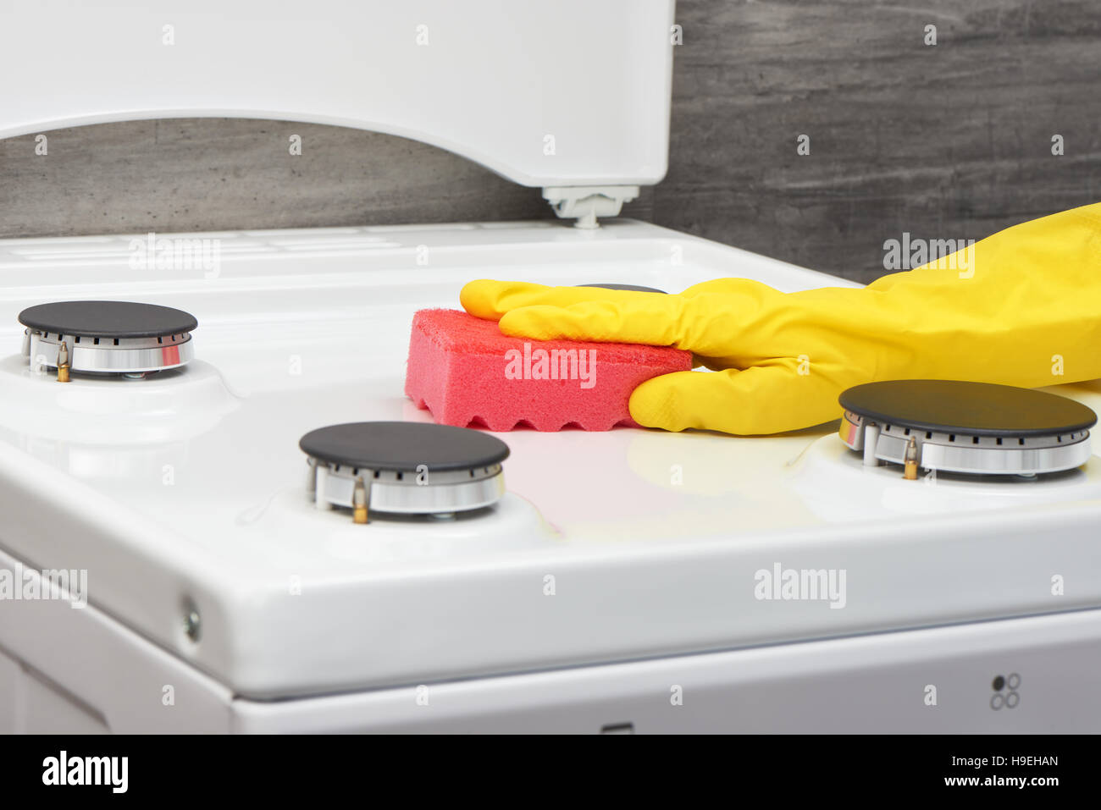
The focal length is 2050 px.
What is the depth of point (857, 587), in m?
0.72
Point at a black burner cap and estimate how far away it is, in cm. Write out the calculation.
Position in the image: (968, 409)
Endpoints: (838, 399), (1096, 417)
Span in pixels = √((1096 − 838)² + (417 − 399)²) = 259 px
True span ≈ 9.9 cm
Depth = focal length × true span / span in pixels = 2050 × 9.9 / 259 = 78.4 cm
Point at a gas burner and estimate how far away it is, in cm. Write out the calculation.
Position in the image: (965, 428)
Endpoints: (841, 420), (1088, 437)
Span in pixels = √((1088 − 841)² + (437 − 420)²) = 248 px
True span ≈ 9.3 cm
Depth = focal length × true span / span in pixels = 2050 × 9.3 / 248 = 76.9 cm
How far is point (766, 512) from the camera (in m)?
0.76
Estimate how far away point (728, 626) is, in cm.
70.6
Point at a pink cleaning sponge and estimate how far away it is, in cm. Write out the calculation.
Position in the image: (524, 376)
Endpoints: (407, 366), (687, 369)
Span in pixels = √((687 − 407)² + (369 − 366)²) = 280 px
True span ≈ 11.8 cm
Depth = focal length × true span / span in pixels = 2050 × 11.8 / 280 = 86.4 cm
